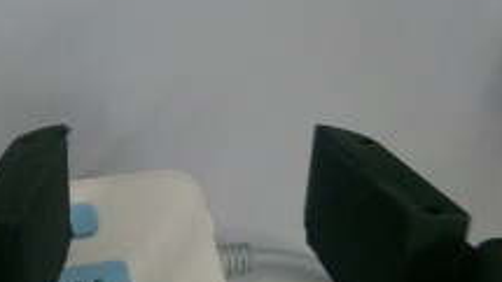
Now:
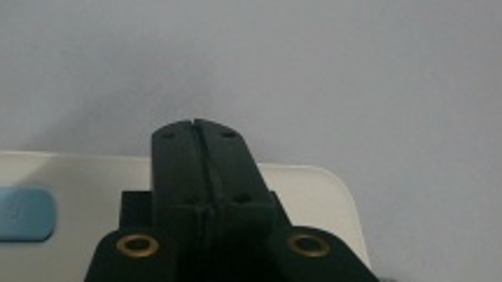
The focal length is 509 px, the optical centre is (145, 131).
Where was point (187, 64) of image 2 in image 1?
[89, 104]
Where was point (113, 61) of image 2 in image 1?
[29, 114]
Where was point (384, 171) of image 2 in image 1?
[261, 159]
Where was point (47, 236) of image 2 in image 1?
out of view
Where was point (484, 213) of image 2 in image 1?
hidden
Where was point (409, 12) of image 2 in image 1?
[283, 22]
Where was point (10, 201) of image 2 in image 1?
out of view
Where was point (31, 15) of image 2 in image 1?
out of view
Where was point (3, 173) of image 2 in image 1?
out of view
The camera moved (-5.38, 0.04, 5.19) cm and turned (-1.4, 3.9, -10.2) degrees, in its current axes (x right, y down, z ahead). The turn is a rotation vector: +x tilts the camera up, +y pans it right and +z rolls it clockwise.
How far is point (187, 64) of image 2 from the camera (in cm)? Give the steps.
In image 1: (89, 104)
Lens distortion: small
Corrected for the turn = (89, 104) rotated by (1.4, -3.9, 10.2) degrees = (61, 79)
Disparity in x = 61 - 187 = -126 px
Pixels from centre = 61 - 145 = -84 px
Depth = (focal length * move right - pixels from centre * move ahead) / disparity = (509 * (-5.38) - (-84) * 5.19) / (-126) = (-2738.42 - (-435.96)) / (-126) = -2302.46 / (-126) = 18.3 cm
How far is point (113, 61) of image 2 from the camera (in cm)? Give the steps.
In image 1: (29, 114)
Lens distortion: small
Corrected for the turn = (29, 114) rotated by (1.4, -3.9, 10.2) degrees = (-2, 77)
Disparity in x = -2 - 113 = -115 px
Pixels from centre = -2 - 145 = -147 px
Depth = (focal length * move right - pixels from centre * move ahead) / disparity = (509 * (-5.38) - (-147) * 5.19) / (-115) = (-2738.42 - (-762.93)) / (-115) = -1975.49 / (-115) = 17.2 cm
